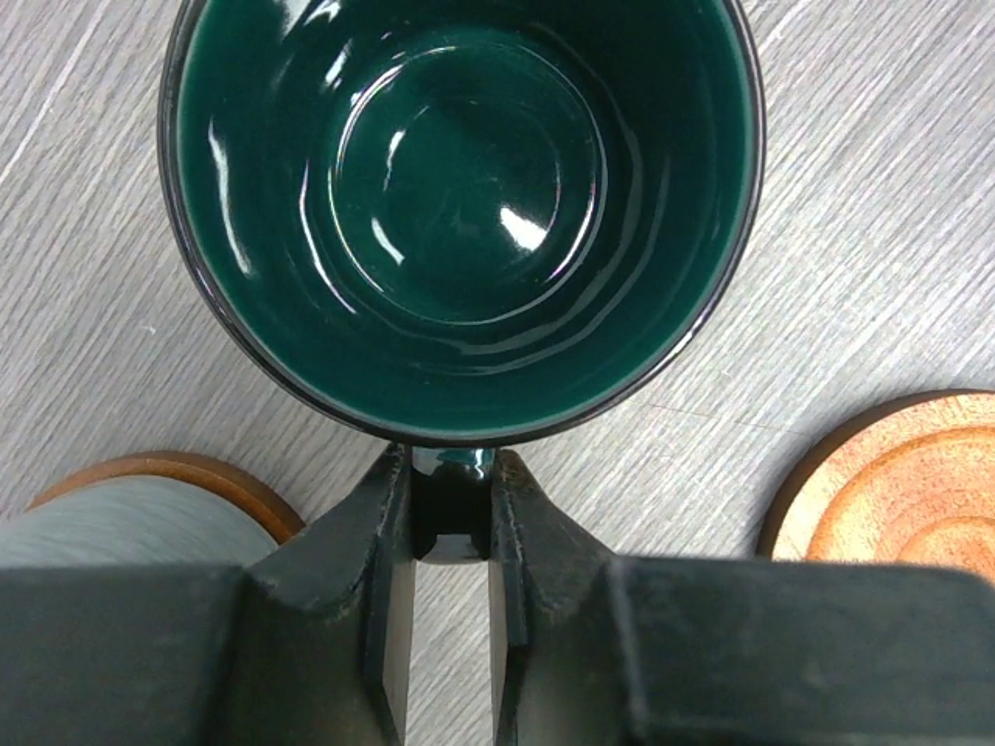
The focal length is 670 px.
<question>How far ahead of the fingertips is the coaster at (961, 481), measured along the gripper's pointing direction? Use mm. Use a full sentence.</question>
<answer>Only counting the approach direction, the coaster at (961, 481) is forward of the fingertip plane by 11 millimetres.</answer>
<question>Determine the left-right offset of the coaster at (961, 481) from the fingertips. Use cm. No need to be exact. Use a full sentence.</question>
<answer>With respect to the gripper tips, the lateral displacement of the coaster at (961, 481) is 14 centimetres to the right.</answer>
